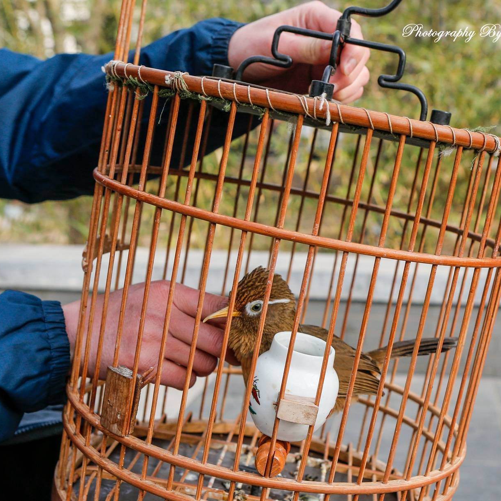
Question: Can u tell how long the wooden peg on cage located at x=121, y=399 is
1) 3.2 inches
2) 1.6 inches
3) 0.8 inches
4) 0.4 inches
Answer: 2)

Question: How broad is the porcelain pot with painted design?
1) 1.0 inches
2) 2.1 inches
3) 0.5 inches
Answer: 2)

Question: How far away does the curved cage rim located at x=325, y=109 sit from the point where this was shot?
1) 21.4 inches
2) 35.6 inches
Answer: 1)

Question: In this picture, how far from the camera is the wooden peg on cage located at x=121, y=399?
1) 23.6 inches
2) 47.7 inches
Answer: 1)

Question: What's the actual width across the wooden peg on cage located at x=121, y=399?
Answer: 0.8 inches

